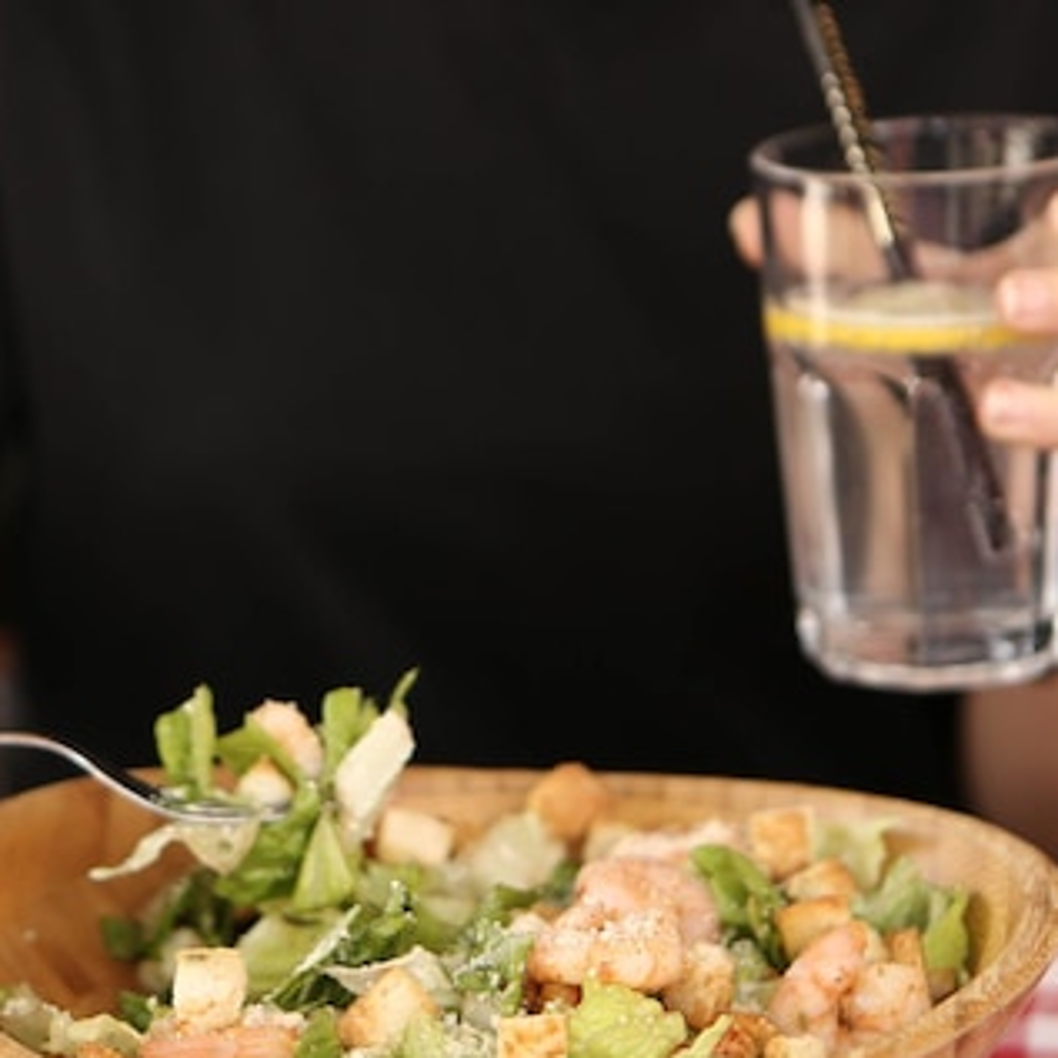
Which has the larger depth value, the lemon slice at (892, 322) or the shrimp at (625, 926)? lemon slice
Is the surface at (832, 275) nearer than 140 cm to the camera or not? Yes
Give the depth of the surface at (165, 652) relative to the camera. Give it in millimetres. 1258
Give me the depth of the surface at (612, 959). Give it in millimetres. 831
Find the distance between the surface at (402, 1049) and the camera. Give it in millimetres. 824
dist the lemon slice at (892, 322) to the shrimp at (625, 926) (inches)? 8.3
